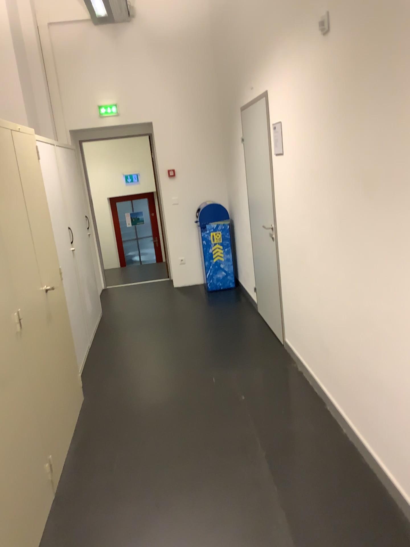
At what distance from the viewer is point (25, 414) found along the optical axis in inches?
82.6

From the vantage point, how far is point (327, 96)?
2.22m

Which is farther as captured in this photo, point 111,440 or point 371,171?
point 111,440

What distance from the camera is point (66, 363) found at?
2977 millimetres

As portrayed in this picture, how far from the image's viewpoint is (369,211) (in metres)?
1.93

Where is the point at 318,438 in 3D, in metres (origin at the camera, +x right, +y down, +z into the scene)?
(0.65, 0.97, 2.58)

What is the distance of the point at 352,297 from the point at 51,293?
1750 mm

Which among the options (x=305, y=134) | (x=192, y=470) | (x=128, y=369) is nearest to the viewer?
(x=192, y=470)

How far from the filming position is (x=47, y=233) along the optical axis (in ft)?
9.22

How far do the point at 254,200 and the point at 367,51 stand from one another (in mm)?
2588

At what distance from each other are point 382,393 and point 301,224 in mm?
1217

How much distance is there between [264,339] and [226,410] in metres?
1.22

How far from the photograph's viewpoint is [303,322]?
3.14 meters

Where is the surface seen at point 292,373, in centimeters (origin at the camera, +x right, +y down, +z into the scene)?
(66, 79, 337)

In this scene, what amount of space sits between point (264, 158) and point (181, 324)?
1.91 meters

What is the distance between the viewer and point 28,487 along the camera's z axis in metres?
2.03

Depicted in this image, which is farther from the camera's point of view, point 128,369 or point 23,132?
point 128,369

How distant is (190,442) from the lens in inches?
105

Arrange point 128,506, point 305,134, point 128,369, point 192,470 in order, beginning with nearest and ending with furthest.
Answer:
point 128,506 → point 192,470 → point 305,134 → point 128,369

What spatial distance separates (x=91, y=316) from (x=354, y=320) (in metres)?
3.04

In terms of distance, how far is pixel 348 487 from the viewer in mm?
2182

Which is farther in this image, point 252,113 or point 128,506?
point 252,113

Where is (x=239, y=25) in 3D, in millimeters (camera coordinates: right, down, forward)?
(303, -2086, 3914)
